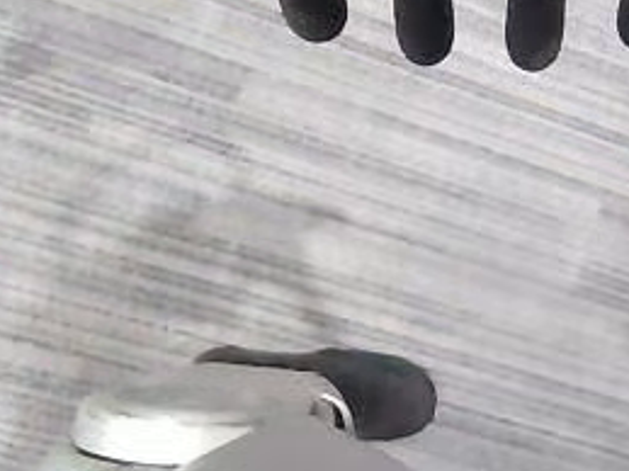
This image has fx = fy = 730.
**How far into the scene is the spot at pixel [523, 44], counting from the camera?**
~0.178 metres

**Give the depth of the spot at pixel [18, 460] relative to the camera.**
~0.571 metres

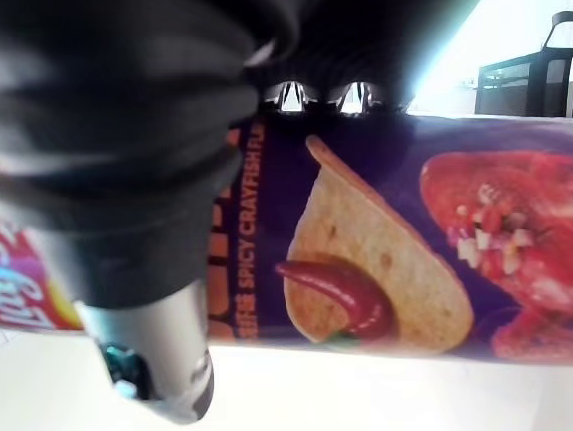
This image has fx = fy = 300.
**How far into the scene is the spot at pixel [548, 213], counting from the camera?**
~0.076 metres

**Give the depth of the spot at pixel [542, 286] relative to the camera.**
~0.078 metres

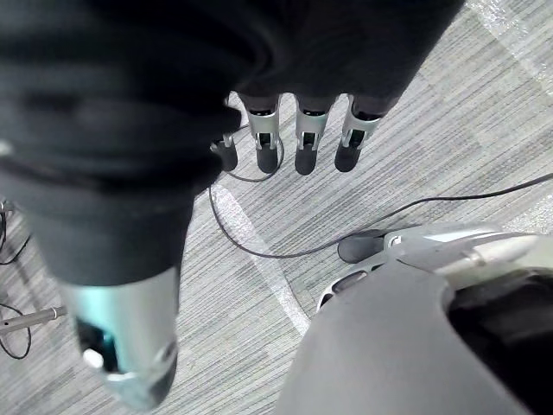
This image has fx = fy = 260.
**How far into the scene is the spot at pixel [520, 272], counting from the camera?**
~0.102 metres

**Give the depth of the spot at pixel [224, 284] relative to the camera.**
~0.666 metres

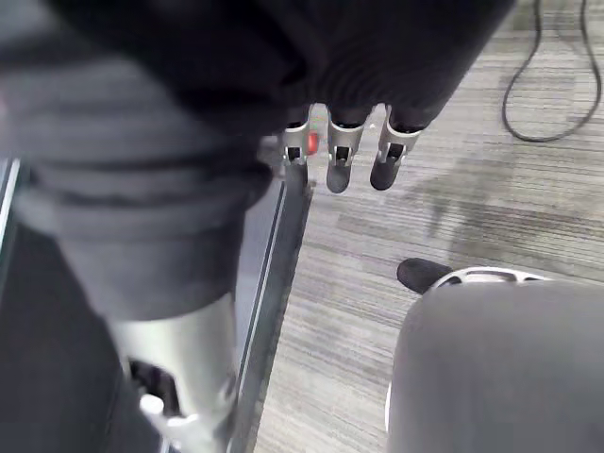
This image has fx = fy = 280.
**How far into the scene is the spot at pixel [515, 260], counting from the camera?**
~0.510 metres

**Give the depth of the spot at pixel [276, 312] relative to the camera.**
~0.680 metres

